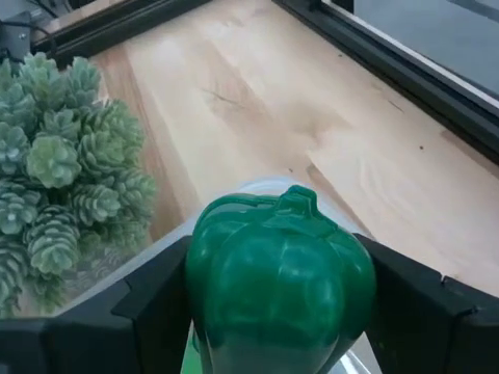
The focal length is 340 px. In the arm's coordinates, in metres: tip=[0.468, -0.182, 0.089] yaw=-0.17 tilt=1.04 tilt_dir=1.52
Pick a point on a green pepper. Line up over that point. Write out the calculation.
Green pepper: pixel (277, 272)
Going straight down, the gripper lands at: (271, 246)
Gap right in the picture ≈ 0.004 m
Gap up in the picture ≈ -0.024 m
Picture right, in the arm's axes = (cos(yaw), sin(yaw)) = (cos(-0.17), sin(-0.17)) = (0.986, -0.169)
Picture up, in the arm's axes = (-sin(yaw), cos(yaw)) = (0.169, 0.986)
Move = gap right · picture right + gap up · picture up = 0.004 · (0.986, -0.169) + (-0.024) · (0.169, 0.986) = (0.000, -0.024) m
New position = tip + move = (0.468, -0.182) + (0.000, -0.024) = (0.468, -0.206) m
Distance to move = √(0.000² + (-0.024)²) = 0.024 m
Lined up already (within 0.02 m)? 0.024 ≥ 0.02, so no
